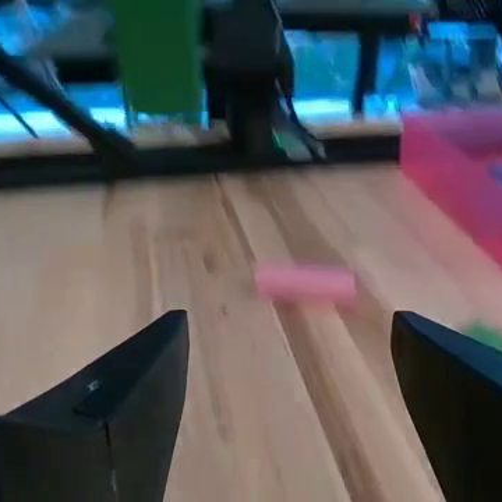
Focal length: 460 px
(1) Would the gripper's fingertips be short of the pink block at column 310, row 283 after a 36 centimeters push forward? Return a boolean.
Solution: False
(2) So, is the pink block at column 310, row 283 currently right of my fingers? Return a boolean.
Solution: True
